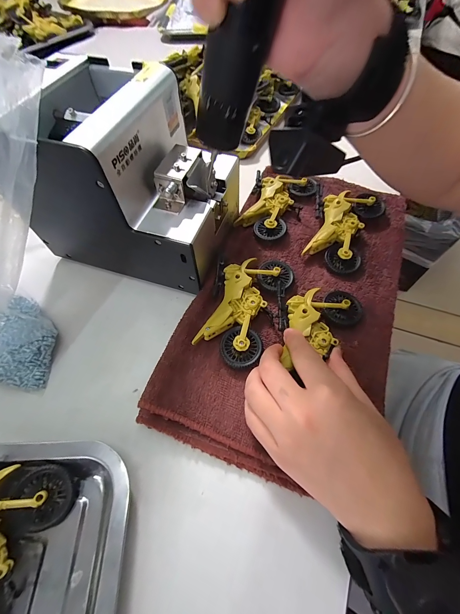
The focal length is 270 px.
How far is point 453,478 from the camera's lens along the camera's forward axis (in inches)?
9.79

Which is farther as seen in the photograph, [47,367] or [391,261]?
[391,261]

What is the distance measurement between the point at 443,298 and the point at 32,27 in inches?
58.19

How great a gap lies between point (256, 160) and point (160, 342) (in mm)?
308

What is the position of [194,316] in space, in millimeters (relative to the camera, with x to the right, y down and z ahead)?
(-34, 9, 254)

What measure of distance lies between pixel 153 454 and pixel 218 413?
58 millimetres

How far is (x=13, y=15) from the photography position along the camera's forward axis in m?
0.57

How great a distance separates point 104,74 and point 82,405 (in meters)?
0.29

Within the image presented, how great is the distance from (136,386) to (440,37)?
4.436 feet

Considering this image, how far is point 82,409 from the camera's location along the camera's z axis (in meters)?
0.22

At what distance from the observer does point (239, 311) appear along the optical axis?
0.25 meters

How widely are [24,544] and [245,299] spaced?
0.24 meters

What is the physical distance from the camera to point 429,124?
0.732ft

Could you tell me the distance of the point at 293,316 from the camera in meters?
0.24

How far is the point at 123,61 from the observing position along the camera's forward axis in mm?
721

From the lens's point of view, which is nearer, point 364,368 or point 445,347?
point 364,368

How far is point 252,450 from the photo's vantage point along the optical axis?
0.657ft

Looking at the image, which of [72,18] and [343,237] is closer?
[343,237]

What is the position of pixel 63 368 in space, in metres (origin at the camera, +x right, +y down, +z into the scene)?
(-0.153, 0.056, 0.245)

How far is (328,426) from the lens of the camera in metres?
0.15

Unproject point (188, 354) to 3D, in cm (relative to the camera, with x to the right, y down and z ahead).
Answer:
(-3.7, 4.2, 23.8)

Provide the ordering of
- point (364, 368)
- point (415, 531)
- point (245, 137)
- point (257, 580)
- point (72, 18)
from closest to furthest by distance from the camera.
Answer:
1. point (415, 531)
2. point (257, 580)
3. point (364, 368)
4. point (245, 137)
5. point (72, 18)

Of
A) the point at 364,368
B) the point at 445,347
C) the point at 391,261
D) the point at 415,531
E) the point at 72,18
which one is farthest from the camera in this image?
the point at 445,347
